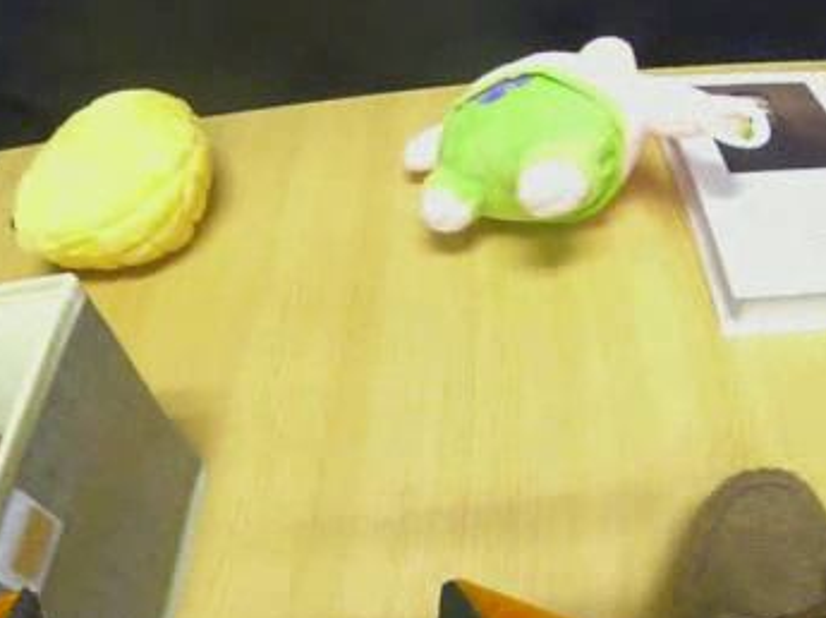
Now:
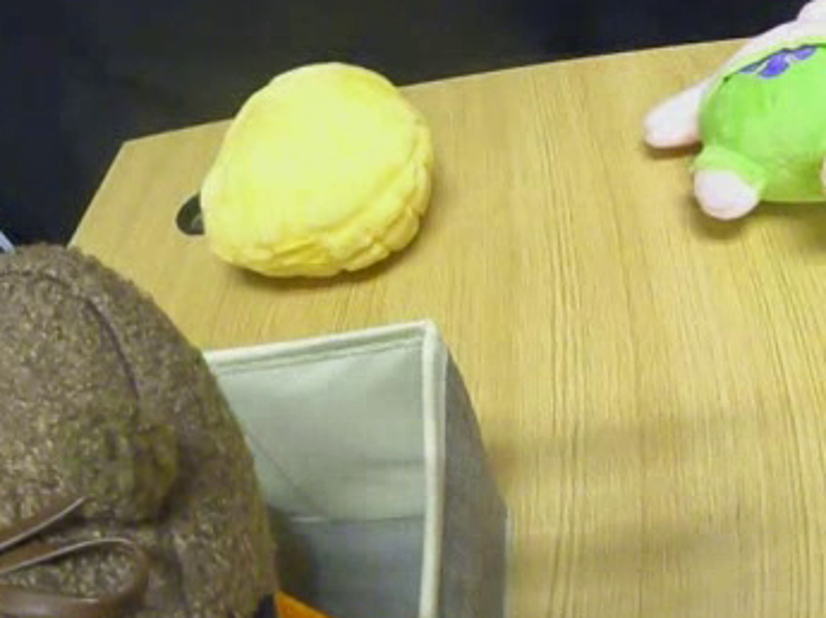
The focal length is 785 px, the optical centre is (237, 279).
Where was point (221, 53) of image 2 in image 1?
[84, 78]
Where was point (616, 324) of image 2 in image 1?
[333, 320]
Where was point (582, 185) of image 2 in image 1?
[345, 202]
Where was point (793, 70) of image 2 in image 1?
[508, 97]
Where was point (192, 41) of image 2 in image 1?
[60, 66]
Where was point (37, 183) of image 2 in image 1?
out of view
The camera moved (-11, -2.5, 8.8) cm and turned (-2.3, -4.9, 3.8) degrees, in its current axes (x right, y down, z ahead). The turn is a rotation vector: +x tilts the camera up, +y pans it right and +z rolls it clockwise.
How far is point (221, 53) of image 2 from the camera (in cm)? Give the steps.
In image 1: (84, 78)
Lens distortion: too large to triangulate
Depth ≈ 81.1 cm
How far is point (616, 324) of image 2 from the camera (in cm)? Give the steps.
In image 1: (333, 320)
Lens distortion: too large to triangulate
Depth ≈ 41.5 cm
